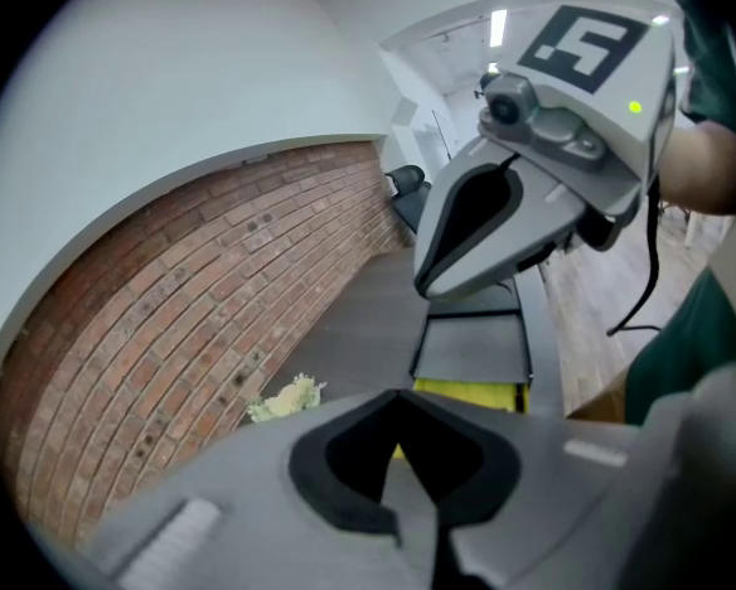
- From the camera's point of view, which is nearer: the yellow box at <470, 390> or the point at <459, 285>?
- the point at <459, 285>
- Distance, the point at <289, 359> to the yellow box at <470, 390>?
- 60.7 cm
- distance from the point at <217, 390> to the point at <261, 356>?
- 18.6 cm
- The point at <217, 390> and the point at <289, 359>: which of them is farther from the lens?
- the point at <289, 359>
